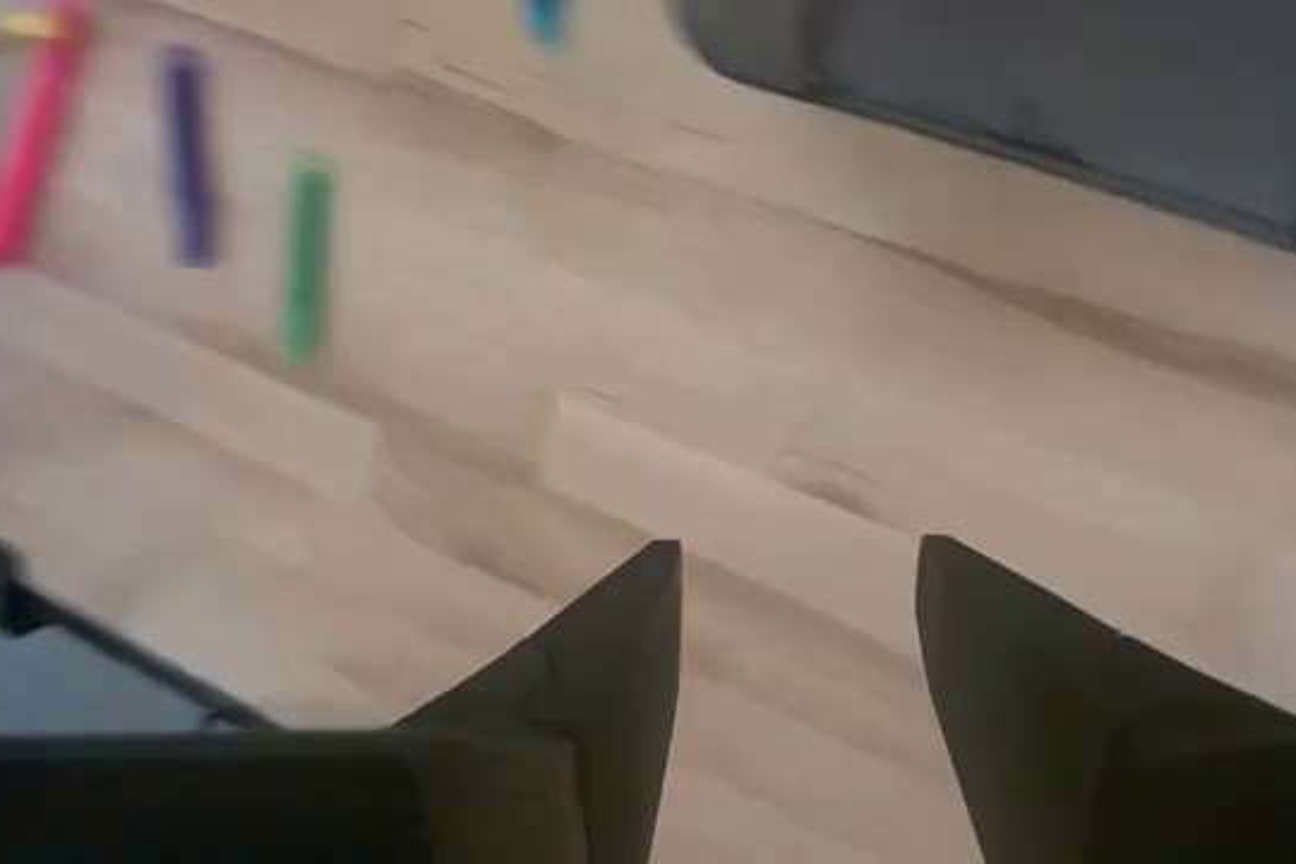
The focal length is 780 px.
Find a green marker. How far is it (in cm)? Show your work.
Pixel: (301, 322)
Endpoints: (299, 361), (314, 155)
Apparent size = √((314 − 299)² + (361 − 155)²) = 207 px
Real size ≈ 8.8 cm
Distance = focal length × real size ÷ apparent size = 780 × 8.8 ÷ 207 = 33.2 cm
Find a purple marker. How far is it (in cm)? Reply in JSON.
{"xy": [186, 61], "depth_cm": 31.9}
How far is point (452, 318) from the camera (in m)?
0.31
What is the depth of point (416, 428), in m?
0.33
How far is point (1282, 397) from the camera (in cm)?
22.8
